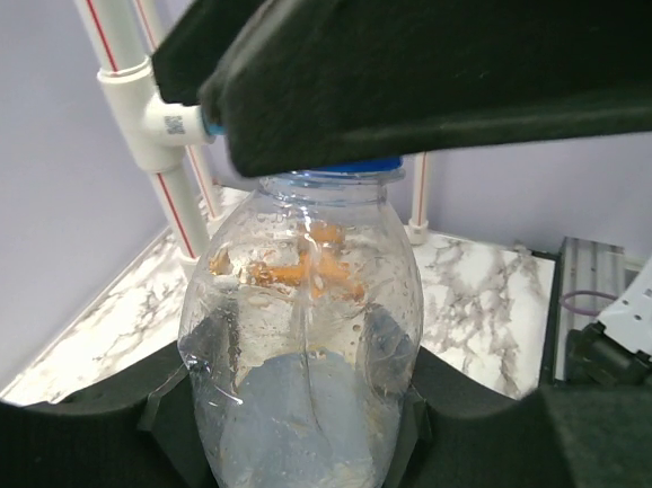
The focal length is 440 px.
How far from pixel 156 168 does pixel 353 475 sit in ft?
0.83

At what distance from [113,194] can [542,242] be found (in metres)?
0.78

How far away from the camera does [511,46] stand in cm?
6.1

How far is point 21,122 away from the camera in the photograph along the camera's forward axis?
24.06 inches

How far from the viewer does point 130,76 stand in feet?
0.81

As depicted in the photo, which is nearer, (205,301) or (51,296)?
(205,301)

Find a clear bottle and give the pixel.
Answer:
(301, 365)

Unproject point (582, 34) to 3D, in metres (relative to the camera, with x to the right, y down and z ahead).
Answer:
(0.036, -0.029, 0.063)

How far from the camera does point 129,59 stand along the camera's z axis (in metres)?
0.24

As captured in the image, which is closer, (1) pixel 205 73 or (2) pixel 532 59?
(2) pixel 532 59

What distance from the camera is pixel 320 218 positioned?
82mm

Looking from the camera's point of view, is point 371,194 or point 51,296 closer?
point 371,194

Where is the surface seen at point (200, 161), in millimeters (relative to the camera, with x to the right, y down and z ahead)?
(-215, -140, 757)

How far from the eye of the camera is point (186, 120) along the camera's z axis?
0.26 meters

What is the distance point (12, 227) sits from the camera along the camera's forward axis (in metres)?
0.63

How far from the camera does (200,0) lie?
4.35 inches

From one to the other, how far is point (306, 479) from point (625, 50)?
0.09 m

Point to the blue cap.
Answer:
[354,166]

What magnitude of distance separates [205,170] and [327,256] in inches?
29.02
